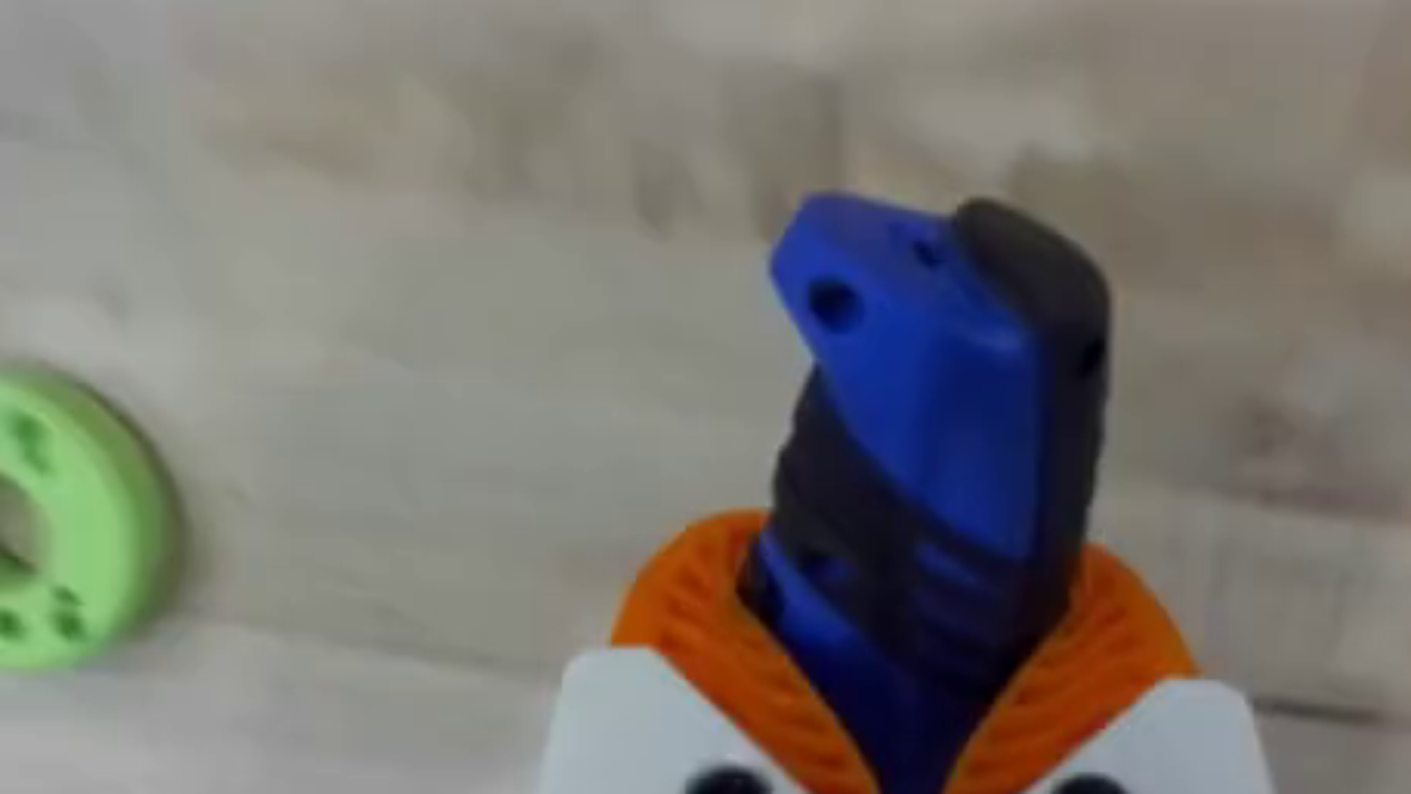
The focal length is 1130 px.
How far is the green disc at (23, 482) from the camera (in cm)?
33.9
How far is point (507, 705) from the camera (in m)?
0.353
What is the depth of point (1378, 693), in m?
0.334
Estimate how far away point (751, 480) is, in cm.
32.9
